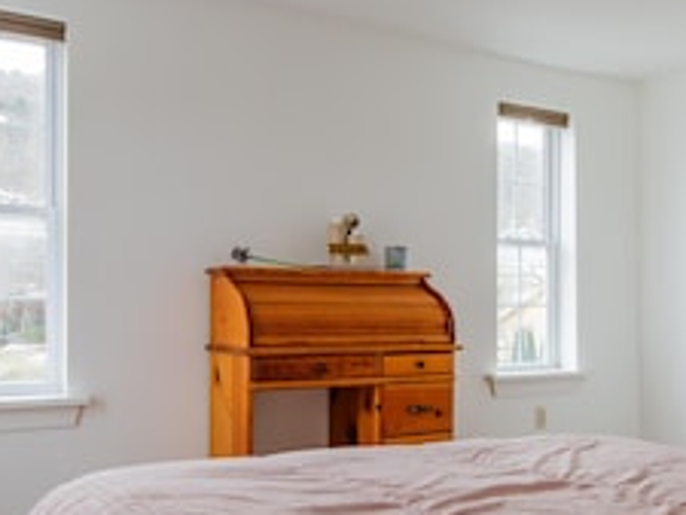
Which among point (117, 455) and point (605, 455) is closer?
point (605, 455)

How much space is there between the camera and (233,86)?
4010 mm

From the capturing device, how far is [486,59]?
4830 mm

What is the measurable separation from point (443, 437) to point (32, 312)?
1.91 meters

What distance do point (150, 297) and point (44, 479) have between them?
897 mm

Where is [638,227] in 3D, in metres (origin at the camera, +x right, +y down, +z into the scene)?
(1.91, -0.18, 5.28)

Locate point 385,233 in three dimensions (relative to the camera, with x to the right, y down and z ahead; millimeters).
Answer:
(236, -112, 4411)

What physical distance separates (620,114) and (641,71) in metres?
0.28

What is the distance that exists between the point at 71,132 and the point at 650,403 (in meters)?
3.76

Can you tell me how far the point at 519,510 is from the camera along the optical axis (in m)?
1.29

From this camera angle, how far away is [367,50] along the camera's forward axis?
4.41 m

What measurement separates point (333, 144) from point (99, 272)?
1.36 m

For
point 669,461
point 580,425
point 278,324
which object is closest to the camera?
point 669,461

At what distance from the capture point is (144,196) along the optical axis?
3757 millimetres

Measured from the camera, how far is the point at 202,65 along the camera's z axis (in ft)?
12.9

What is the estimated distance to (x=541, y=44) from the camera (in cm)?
467

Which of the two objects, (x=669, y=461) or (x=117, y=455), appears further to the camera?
(x=117, y=455)

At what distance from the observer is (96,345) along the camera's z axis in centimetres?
361

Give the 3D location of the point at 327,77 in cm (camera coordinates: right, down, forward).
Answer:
(-7, -89, 428)

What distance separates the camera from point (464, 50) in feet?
15.6

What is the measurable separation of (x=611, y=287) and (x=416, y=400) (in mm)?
1991

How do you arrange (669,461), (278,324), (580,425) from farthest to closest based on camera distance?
(580,425) > (278,324) > (669,461)
